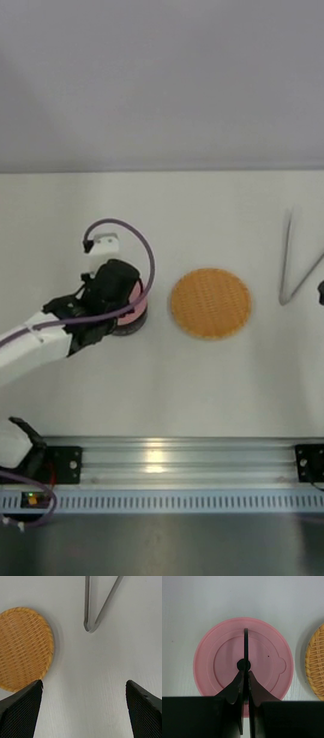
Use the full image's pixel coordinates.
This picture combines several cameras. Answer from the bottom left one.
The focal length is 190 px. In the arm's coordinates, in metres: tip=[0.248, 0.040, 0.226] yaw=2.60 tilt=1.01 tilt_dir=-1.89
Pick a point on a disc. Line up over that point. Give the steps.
Disc: at (18, 648)
Going straight down, the gripper lands at: (122, 678)
Offset right in the image ≈ -0.218 m
Offset up in the image ≈ 0.061 m
Image right, in the arm's axes = (cos(yaw), sin(yaw)) = (cos(2.60), sin(2.60)) = (-0.857, 0.516)
Image up, in the arm's axes = (-sin(yaw), cos(yaw)) = (-0.516, -0.857)
Move = offset right · image right + offset up · image up = -0.218 · (-0.857, 0.516) + 0.061 · (-0.516, -0.857) = (0.155, -0.165) m
Target = tip + move = (0.248, 0.040) + (0.155, -0.165) = (0.403, -0.125) m
Distance to move = √(0.155² + (-0.165)²) = 0.226 m
Lined up to begin with (within 0.02 m)? 0.226 ≥ 0.02, so no
